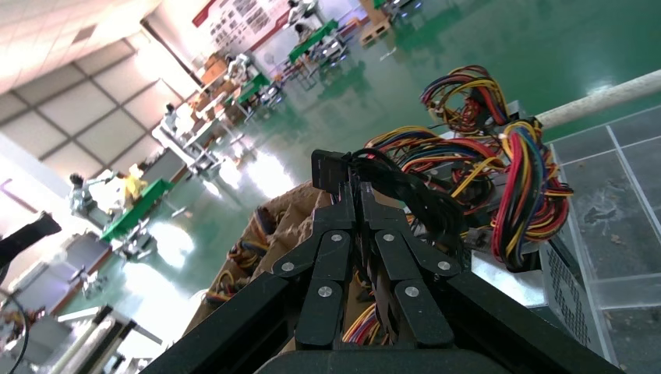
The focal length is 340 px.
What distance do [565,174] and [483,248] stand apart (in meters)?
0.303

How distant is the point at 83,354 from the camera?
1.277m

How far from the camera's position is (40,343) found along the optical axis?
4.970 ft

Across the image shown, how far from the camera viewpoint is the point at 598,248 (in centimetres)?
41.9

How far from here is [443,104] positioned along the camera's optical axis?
1.507 feet

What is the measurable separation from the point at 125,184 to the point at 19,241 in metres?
7.339

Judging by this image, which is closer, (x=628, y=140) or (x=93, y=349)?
(x=628, y=140)

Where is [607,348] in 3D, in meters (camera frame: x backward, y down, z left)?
(-0.345, 0.162, -0.280)

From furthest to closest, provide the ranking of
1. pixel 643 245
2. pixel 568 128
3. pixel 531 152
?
pixel 568 128
pixel 643 245
pixel 531 152

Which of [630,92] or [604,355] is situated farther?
[630,92]

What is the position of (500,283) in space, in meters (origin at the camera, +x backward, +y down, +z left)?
(-0.301, 0.083, -0.148)

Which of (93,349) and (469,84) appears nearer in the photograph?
(469,84)

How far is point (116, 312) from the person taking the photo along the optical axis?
137.4 cm

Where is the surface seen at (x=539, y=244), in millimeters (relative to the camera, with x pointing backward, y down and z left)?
(-311, 50, -190)

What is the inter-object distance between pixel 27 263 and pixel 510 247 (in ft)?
28.845

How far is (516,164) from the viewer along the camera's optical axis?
0.928ft

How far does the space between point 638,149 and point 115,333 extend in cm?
169.2

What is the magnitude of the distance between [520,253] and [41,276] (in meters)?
8.596

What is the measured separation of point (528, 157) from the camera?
0.926ft

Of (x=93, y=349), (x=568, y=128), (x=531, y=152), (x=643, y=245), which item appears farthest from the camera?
(x=93, y=349)

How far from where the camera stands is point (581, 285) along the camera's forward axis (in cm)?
35.4

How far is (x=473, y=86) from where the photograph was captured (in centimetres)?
45.0

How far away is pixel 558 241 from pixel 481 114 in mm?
197
